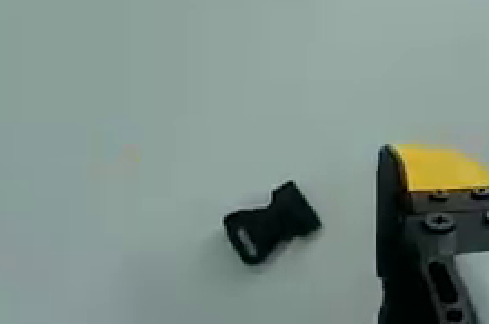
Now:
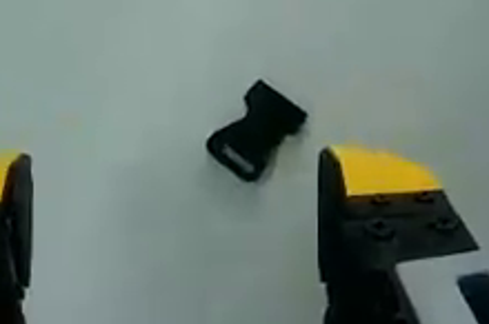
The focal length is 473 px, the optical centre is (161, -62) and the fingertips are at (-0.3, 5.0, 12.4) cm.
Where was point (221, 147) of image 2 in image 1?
[236, 228]
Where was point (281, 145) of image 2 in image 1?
[289, 242]
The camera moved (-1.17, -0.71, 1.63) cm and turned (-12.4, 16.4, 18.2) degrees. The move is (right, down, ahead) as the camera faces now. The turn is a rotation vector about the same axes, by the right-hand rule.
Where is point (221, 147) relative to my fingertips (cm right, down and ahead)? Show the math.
Same point in image 1: (236, 228)
Lens distortion: too large to triangulate
Depth by eye ≈ 13.4 cm
Right of the camera ≈ 1.8 cm
Down from the camera ≈ 6.4 cm
From the fingertips = (right, down, depth) − fingertips = (1.8, 6.4, 13.4) − (-0.3, 5.0, 12.4) = (2.1, 1.4, 1.0) cm
Between the fingers? maybe
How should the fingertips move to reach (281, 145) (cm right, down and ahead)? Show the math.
Same point in image 1: (289, 242)
Lens distortion: too large to triangulate
Depth by eye ≈ 13.4 cm
Right of the camera ≈ 3.7 cm
Down from the camera ≈ 6.4 cm
From the fingertips = (right, down, depth) − fingertips = (3.7, 6.4, 13.4) − (-0.3, 5.0, 12.4) = (4.0, 1.4, 1.0) cm
Between the fingers? maybe
